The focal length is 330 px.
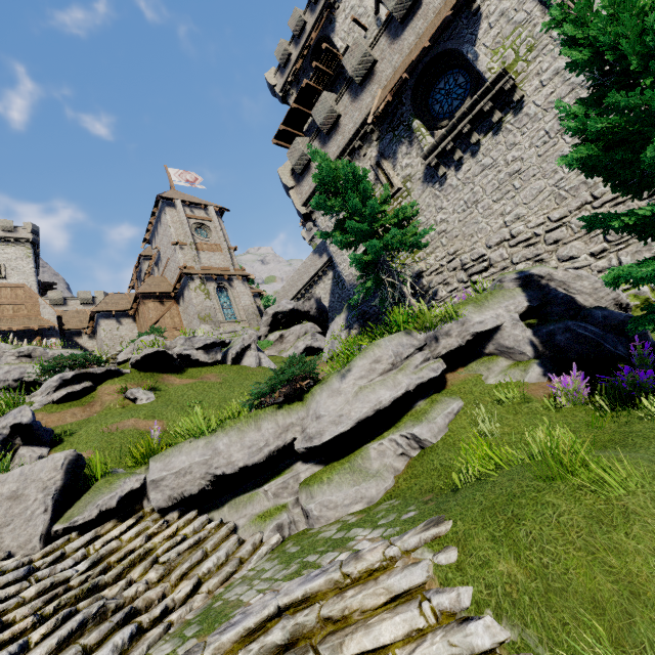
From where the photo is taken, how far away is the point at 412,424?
6.71 meters

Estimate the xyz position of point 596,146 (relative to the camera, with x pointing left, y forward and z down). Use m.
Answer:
(-4.16, 5.07, -2.80)

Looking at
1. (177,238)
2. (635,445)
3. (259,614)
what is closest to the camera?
(259,614)

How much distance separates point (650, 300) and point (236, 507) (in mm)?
12773

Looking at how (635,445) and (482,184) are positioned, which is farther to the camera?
(482,184)

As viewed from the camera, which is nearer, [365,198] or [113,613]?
[113,613]

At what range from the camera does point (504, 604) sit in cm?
281

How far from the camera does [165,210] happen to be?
105ft

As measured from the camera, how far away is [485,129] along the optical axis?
1354cm

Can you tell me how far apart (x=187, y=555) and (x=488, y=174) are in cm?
1591

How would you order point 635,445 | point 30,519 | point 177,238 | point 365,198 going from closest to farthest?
point 635,445
point 30,519
point 365,198
point 177,238

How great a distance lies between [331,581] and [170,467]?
4753 mm

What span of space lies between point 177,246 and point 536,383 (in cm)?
3115

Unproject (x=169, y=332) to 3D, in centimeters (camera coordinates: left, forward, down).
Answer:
(1398, 2895, 41)

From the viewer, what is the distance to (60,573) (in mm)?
5273

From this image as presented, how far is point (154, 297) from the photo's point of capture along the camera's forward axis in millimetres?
29719

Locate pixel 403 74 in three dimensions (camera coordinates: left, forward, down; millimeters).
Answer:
(-3429, 14727, -11390)

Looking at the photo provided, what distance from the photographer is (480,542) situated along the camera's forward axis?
326 cm

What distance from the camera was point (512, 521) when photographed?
320 cm

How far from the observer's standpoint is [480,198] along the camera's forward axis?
13898mm

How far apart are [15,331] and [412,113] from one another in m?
30.3

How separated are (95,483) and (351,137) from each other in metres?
18.8

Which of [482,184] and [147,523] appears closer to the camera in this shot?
[147,523]
